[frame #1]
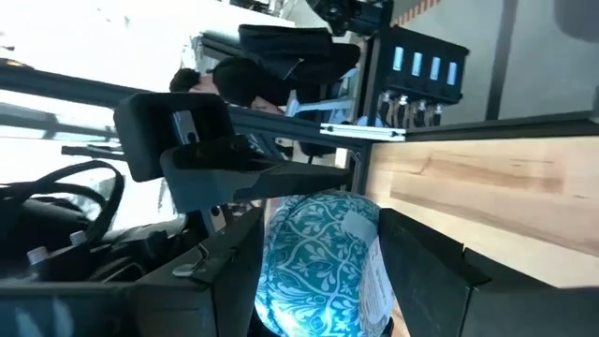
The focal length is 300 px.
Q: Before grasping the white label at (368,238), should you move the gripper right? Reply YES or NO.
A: YES
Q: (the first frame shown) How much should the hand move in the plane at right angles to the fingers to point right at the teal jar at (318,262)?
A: left 0.5 cm, down 0.5 cm
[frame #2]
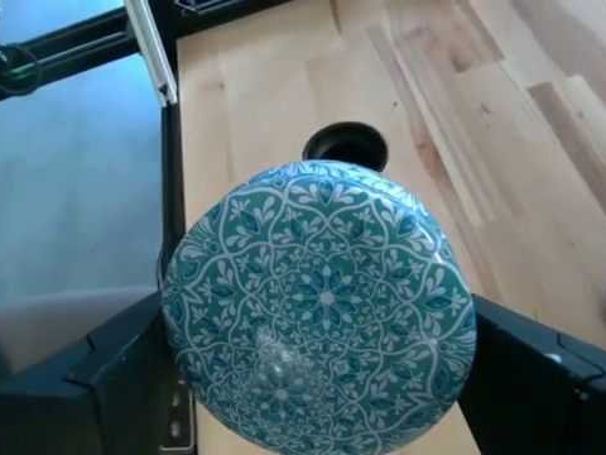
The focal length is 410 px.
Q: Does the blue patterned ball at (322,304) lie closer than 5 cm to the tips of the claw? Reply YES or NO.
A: YES
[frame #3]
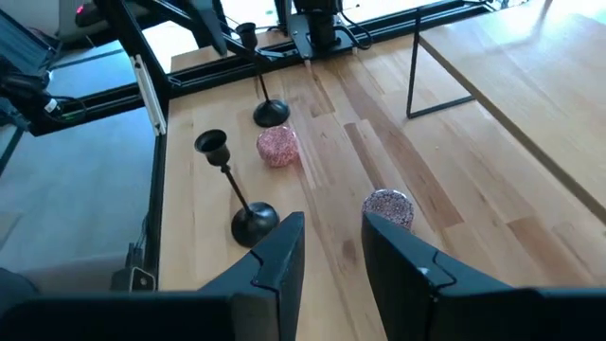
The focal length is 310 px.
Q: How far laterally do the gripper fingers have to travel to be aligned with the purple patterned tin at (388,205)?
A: right 8.8 cm
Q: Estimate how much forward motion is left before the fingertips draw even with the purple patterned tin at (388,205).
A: 24.4 cm
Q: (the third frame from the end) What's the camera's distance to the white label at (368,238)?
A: 10.2 cm
